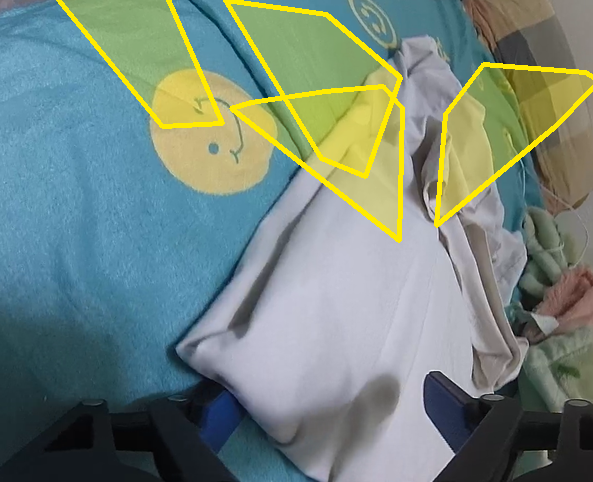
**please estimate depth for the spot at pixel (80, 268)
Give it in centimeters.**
12.0

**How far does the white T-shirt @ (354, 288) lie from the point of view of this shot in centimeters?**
16.7

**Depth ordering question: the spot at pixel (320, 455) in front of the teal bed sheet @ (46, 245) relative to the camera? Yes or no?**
no

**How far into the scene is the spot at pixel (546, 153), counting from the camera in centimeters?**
88.7

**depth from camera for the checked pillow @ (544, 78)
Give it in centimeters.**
80.0

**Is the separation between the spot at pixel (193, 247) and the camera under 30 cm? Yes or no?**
yes

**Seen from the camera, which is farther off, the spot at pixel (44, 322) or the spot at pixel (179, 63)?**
spot at pixel (179, 63)

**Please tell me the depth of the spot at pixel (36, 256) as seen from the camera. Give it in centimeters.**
11.0

